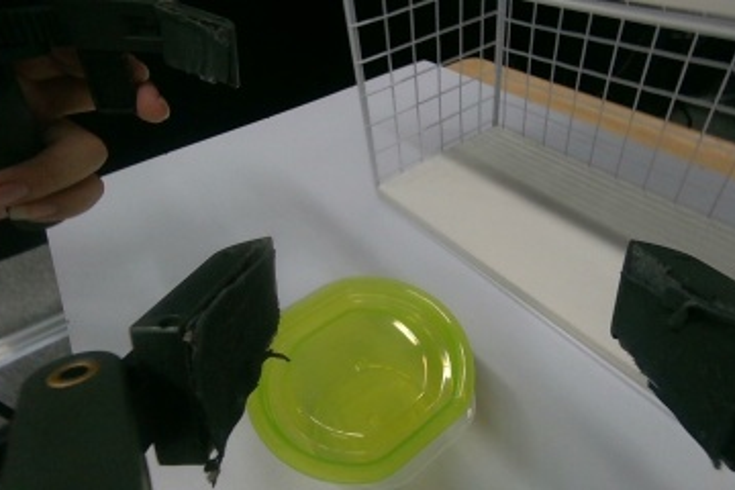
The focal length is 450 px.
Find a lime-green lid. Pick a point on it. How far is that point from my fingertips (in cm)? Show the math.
Where the fingertips would meet: pixel (436, 270), depth ~ 11.2 cm
Lime-green lid: pixel (352, 405), depth ~ 19.9 cm
Forward = object depth - fingertip depth = 19.9 - 11.2 = 8.7 cm
Right of the fingertips ~ -3.1 cm
Down from the fingertips ~ 6.6 cm
Distance = sqrt(forward**2 + right**2 + down**2) = sqrt(8.7**2 + (-3.1)**2 + 6.6**2) = 11.4 cm
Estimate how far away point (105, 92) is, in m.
0.19
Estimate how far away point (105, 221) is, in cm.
41.5
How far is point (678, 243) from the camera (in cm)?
31.1
